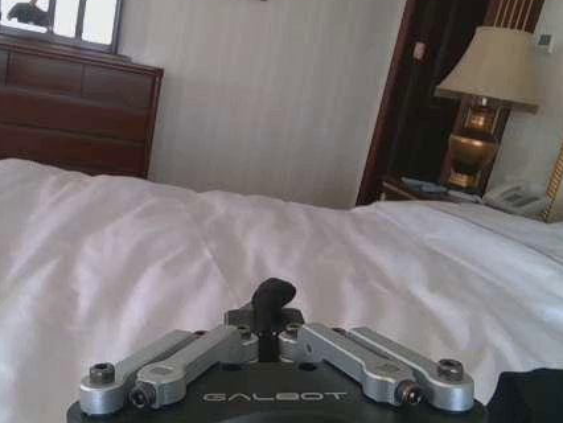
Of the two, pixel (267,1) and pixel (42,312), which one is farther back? pixel (267,1)
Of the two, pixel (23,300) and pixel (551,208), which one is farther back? pixel (551,208)
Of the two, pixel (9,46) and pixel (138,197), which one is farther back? pixel (9,46)
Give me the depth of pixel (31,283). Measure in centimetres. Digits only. 66.6
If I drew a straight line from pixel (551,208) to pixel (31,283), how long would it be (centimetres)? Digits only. 220.6
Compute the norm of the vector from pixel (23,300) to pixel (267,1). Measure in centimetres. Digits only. 296.8
